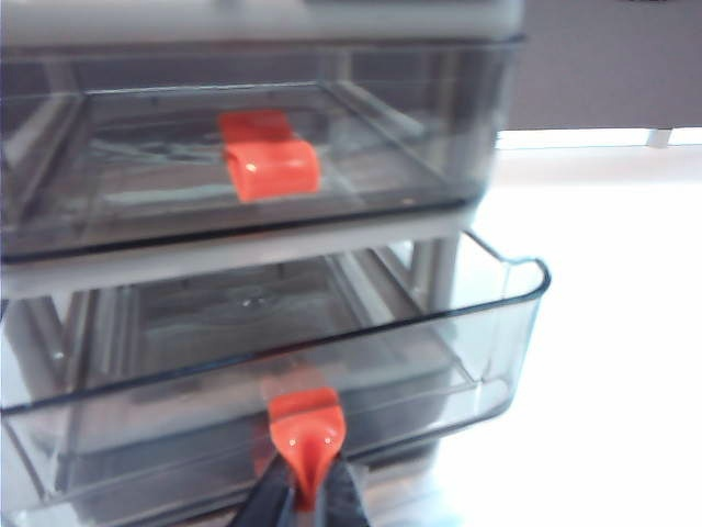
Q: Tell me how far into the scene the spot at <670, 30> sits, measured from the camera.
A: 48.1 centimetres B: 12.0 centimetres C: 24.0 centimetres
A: A
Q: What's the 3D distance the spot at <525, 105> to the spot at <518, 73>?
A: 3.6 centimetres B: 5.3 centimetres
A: A
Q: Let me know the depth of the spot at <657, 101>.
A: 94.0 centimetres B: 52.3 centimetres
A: B
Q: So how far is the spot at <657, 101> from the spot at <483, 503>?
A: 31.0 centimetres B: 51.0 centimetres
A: B
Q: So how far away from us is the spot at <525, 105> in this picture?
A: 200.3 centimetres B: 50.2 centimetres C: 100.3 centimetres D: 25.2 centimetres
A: B
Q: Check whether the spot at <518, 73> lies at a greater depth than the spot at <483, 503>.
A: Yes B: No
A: A
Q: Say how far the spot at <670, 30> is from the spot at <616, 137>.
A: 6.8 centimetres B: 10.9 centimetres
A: B
